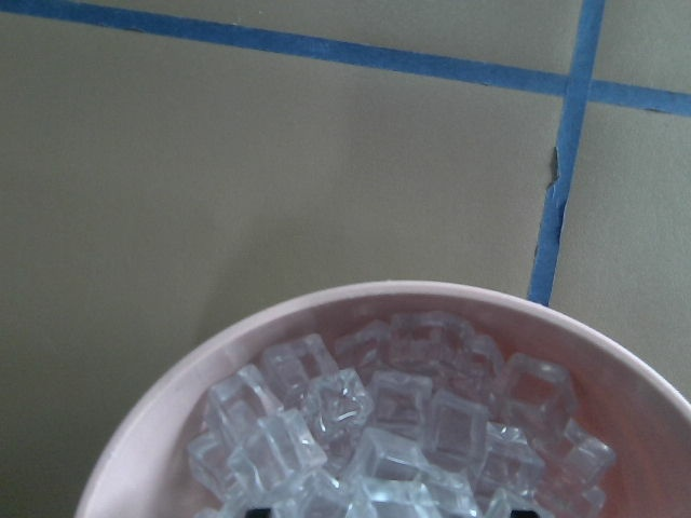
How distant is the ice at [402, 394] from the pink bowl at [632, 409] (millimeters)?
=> 74 mm
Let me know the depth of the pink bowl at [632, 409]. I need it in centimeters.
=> 15.7 cm
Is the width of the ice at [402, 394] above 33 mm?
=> nope
